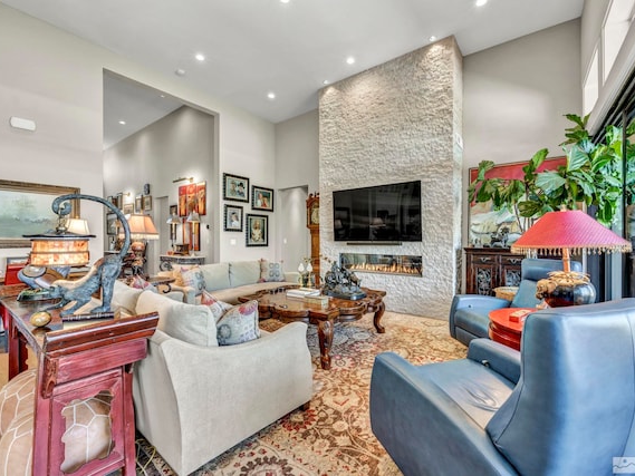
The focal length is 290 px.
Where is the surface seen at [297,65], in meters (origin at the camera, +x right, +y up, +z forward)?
(-0.33, 2.92, 4.85)

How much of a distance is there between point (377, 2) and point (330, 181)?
2750 millimetres

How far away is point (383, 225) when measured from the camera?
4874 millimetres

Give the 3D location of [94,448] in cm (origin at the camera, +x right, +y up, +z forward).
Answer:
(-104, -98, 137)

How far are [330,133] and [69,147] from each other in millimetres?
4055

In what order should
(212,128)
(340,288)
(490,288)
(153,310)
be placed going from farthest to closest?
(212,128), (490,288), (340,288), (153,310)

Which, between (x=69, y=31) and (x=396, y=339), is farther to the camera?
(x=69, y=31)

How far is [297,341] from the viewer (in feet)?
6.18

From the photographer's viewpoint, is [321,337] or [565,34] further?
[565,34]

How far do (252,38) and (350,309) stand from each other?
13.3 feet

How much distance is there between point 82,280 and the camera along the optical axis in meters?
1.41

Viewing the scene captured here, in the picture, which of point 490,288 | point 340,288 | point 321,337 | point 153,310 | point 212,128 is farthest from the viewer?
point 212,128

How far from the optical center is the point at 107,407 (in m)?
1.48

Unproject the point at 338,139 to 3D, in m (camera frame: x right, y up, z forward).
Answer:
(0.41, 1.86, 5.42)

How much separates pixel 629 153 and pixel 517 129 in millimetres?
2126

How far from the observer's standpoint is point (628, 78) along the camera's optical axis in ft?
6.62

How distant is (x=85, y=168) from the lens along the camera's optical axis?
4.19 meters

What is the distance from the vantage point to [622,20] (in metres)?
2.44

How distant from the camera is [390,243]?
4821mm

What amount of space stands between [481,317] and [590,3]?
3.70m

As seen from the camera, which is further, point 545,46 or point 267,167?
point 267,167

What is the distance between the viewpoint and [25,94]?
147 inches

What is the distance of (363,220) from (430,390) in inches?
163
